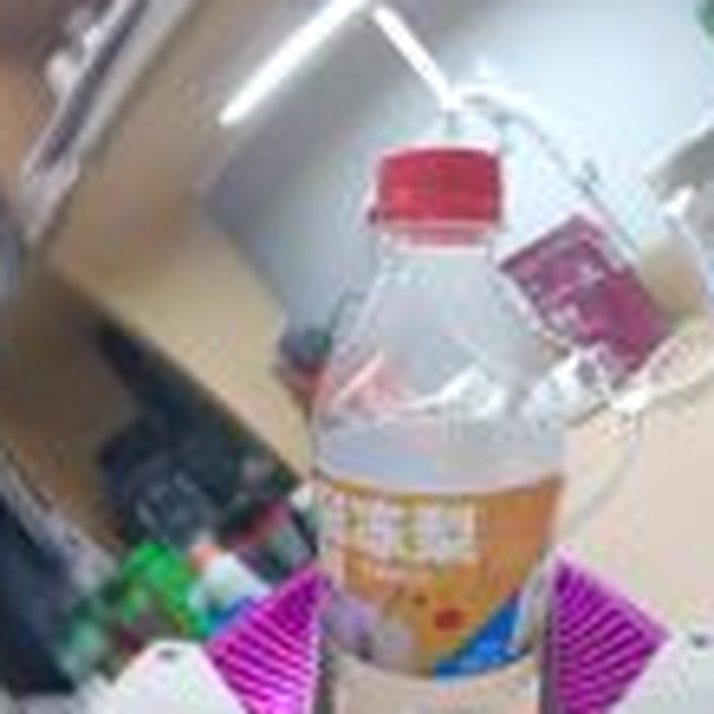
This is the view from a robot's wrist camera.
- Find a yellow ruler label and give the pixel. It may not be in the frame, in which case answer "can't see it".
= can't see it
- camera to the orange label at <425, 541> distance pls
Give it in millimeters. It may not be in the frame, in which case answer "can't see it".
= 97
- What is the depth value of the surface at <295, 16>? Give it in millimeters.
= 432
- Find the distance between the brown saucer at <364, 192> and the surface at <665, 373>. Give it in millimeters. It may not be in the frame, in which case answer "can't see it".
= can't see it
- Straight-line distance, the surface at <554, 275> to the surface at <159, 353>? Give it in millimeters.
= 410
